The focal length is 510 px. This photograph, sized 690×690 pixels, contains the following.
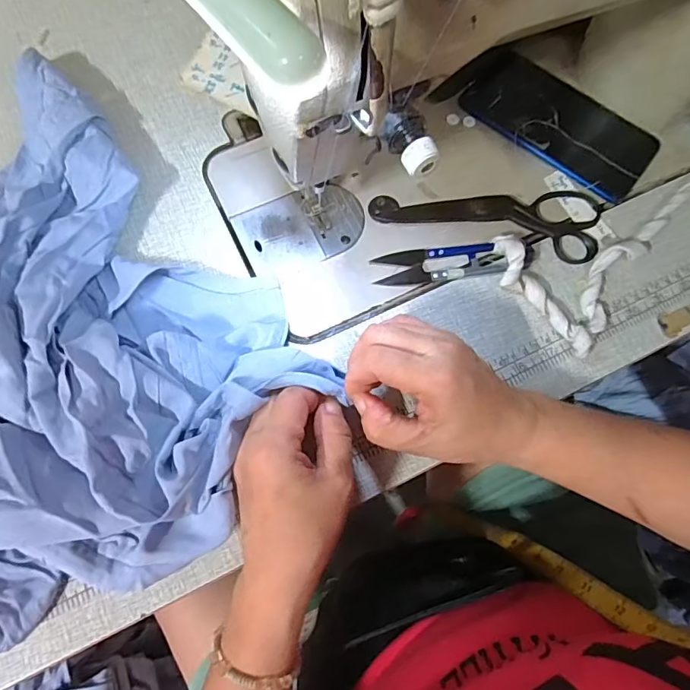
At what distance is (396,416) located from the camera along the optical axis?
0.29 metres

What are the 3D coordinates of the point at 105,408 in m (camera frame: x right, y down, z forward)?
(-0.142, 0.037, 0.299)

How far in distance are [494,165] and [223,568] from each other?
1.180 feet

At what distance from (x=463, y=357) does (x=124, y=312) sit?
9.28 inches

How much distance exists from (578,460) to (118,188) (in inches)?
14.10

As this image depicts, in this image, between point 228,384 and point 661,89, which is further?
point 661,89

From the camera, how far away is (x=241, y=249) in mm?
384

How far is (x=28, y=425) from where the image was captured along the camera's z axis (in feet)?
0.98

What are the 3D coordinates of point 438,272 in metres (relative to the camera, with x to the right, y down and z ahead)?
(0.070, -0.054, 0.377)

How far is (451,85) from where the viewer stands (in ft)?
1.40

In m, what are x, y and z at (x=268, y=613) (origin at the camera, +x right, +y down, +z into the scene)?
(-0.041, 0.144, 0.272)

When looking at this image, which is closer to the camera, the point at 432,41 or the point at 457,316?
the point at 432,41

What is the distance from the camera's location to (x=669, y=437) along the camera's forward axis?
312 mm

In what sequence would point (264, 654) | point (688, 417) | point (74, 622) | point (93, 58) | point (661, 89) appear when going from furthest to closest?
point (688, 417), point (93, 58), point (661, 89), point (74, 622), point (264, 654)

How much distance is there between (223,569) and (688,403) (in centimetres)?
46.4

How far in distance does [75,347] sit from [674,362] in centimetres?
54.0

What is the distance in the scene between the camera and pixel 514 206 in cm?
39.7

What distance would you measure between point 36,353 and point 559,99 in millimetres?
439

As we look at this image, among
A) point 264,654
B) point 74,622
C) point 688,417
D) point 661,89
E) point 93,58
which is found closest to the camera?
point 264,654

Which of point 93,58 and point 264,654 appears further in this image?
point 93,58

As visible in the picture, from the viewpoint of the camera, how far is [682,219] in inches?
15.79

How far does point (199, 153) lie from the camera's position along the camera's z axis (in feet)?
1.34

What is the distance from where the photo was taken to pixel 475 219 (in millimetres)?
394
